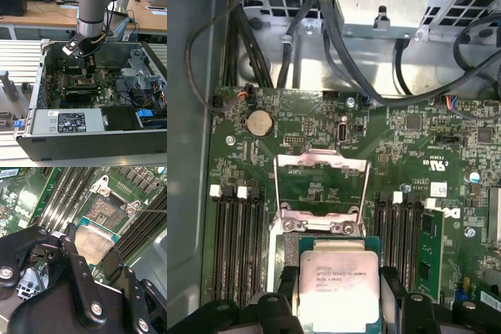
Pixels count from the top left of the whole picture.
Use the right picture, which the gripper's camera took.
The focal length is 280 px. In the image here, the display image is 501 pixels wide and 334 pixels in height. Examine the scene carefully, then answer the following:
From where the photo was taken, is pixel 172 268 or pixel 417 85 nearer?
pixel 172 268

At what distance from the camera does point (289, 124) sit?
0.727 ft

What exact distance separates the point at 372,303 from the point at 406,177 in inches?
4.17

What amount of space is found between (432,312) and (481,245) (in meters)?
0.149

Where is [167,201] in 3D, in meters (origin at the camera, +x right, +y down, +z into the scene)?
(-0.103, 0.021, 0.166)

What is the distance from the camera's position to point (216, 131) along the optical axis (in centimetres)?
21.9

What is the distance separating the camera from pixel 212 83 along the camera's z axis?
219 millimetres

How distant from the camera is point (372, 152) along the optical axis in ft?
0.731

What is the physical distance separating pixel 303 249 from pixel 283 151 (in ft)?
0.295

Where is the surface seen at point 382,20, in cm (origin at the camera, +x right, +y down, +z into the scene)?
(2.5, -7.6, 14.4)

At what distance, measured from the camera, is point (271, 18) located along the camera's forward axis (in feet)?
0.765

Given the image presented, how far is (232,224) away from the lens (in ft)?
0.702

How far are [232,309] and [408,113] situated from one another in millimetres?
186

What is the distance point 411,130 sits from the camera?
0.225 meters

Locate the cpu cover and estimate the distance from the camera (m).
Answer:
(322,160), 0.218 m

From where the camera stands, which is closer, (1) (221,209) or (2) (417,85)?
(1) (221,209)

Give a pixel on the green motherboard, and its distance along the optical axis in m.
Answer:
(312, 125), 0.222 m

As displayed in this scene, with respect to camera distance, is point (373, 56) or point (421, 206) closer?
point (421, 206)

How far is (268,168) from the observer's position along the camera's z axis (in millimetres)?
219
